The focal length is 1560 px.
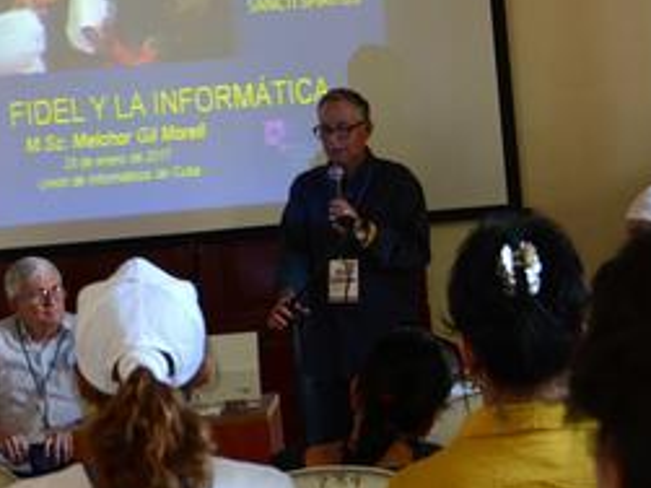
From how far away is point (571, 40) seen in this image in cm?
590

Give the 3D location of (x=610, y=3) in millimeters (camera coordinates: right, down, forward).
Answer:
(1069, -899, 5896)

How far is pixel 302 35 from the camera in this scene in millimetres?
5812

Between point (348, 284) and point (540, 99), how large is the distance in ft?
4.36

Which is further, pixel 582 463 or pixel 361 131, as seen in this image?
pixel 361 131

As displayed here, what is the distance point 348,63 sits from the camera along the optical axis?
5805 mm

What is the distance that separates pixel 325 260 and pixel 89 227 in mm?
1123

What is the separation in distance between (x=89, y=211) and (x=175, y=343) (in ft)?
12.2

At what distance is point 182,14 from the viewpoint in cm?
582

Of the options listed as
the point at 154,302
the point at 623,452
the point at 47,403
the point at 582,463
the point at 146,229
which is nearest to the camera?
the point at 623,452

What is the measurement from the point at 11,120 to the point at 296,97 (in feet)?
3.51

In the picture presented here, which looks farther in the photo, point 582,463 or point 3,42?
point 3,42

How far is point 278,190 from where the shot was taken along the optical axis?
580 cm

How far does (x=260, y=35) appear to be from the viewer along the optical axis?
19.1ft

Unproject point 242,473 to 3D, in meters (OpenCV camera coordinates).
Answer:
(-0.11, 0.29, 1.98)

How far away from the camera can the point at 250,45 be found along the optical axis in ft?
19.1

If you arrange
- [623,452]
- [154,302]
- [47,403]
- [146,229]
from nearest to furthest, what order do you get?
[623,452], [154,302], [47,403], [146,229]

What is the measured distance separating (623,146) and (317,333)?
152 centimetres

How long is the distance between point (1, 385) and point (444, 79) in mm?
2027

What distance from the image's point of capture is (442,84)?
5830 mm

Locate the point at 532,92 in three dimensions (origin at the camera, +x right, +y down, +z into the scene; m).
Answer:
(0.78, -0.57, 5.89)

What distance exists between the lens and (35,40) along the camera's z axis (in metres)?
5.82
